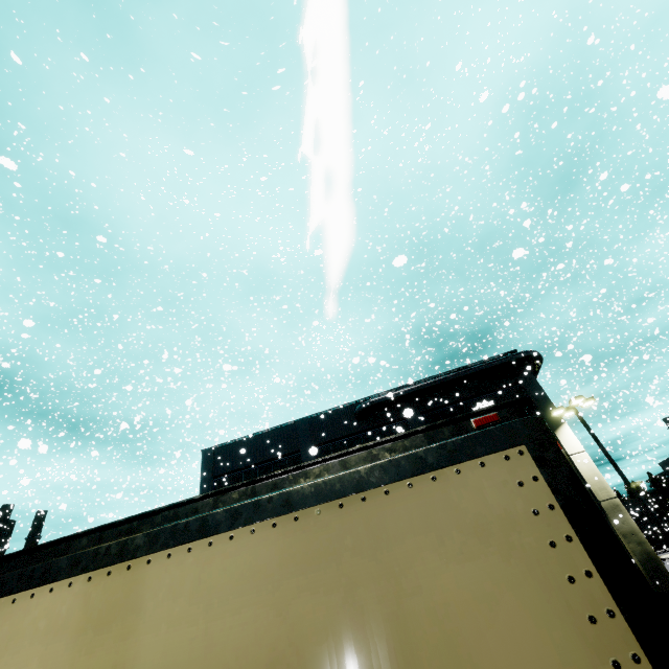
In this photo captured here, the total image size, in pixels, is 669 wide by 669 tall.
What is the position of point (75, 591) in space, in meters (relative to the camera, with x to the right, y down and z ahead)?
(-1.39, 1.38, 1.80)

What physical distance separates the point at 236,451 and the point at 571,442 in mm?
22479

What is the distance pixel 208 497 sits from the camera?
193cm

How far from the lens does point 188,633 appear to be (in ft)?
5.06

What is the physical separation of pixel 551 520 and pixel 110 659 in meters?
2.11

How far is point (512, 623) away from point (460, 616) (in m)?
0.19

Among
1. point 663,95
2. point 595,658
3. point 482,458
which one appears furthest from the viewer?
point 663,95

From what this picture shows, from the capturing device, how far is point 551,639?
1.22 metres

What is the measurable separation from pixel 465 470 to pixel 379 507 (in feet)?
1.48

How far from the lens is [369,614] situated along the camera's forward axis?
1405 millimetres

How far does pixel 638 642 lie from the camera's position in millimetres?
1160

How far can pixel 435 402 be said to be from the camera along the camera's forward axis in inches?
930

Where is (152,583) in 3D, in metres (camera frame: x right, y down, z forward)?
(-0.93, 1.28, 1.71)

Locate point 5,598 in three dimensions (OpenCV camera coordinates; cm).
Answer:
(-185, 148, 188)

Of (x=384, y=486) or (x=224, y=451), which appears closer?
(x=384, y=486)

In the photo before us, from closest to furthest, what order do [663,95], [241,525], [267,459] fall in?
[241,525] → [663,95] → [267,459]

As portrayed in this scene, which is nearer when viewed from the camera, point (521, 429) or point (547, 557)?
point (547, 557)

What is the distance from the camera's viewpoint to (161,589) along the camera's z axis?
1686mm

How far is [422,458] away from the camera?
1689 millimetres

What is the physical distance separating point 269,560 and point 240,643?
0.31 m

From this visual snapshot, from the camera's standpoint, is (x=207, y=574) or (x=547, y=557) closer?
(x=547, y=557)

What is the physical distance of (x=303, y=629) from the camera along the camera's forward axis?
1.43 m

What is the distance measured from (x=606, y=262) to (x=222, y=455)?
25.9 meters
